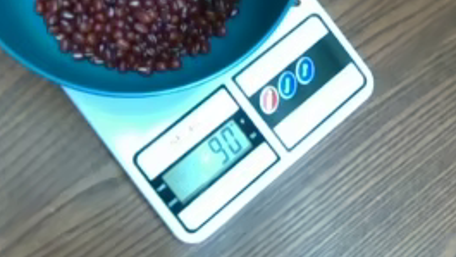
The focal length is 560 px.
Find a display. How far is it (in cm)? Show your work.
Pixel: (203, 164)
Edges: (172, 189), (242, 133)
Span in pixels = √((242 - 172)² + (189 - 133)²) = 90 px
Actual span ≈ 5.1 cm
Depth = focal length · actual span / span in pixels = 560 · 5.1 / 90 = 31.7 cm
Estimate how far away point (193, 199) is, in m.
0.316
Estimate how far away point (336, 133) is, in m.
0.351
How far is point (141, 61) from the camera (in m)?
0.297
